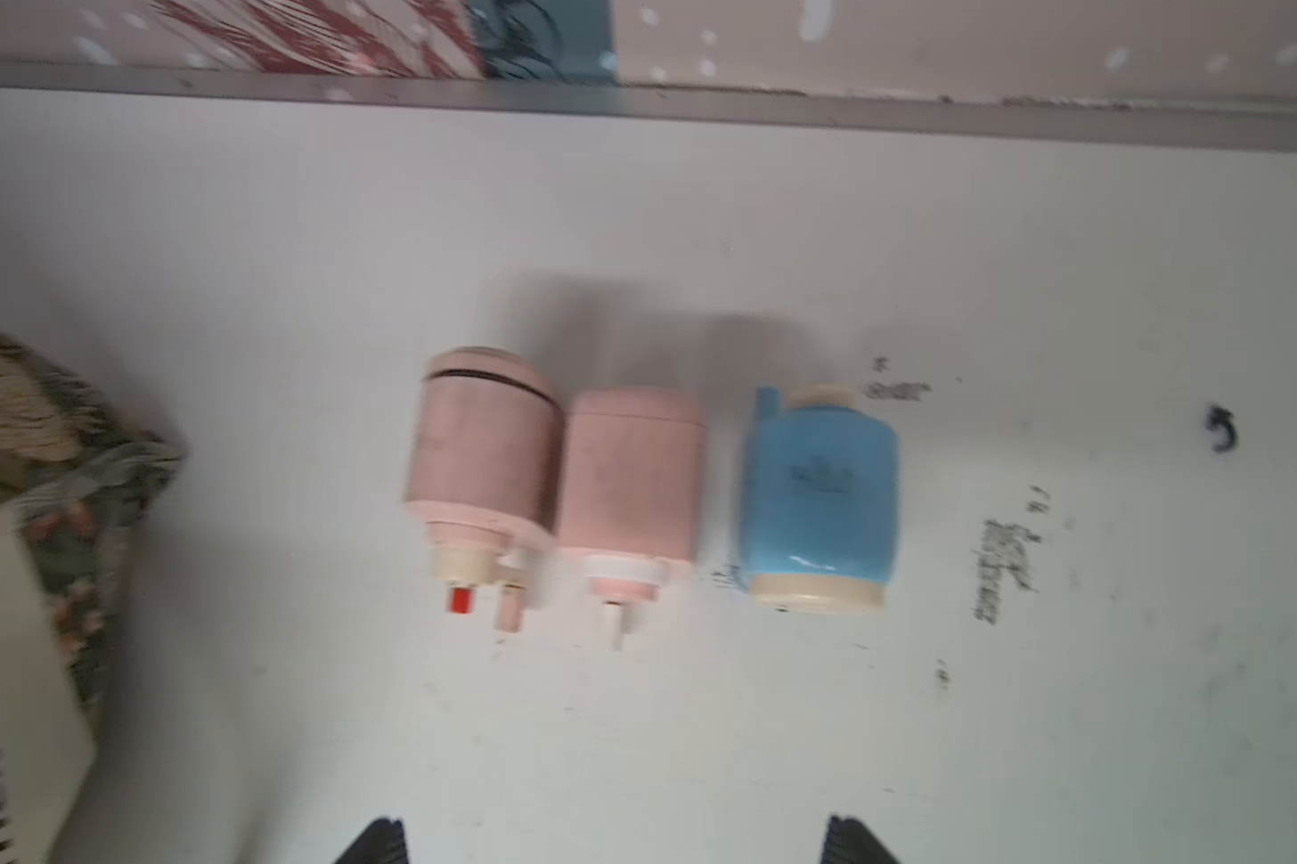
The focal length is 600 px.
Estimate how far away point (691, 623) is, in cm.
28.8
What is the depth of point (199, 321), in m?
0.348
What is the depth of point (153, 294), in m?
0.356
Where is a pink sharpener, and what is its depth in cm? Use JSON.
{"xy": [634, 431], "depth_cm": 22.7}
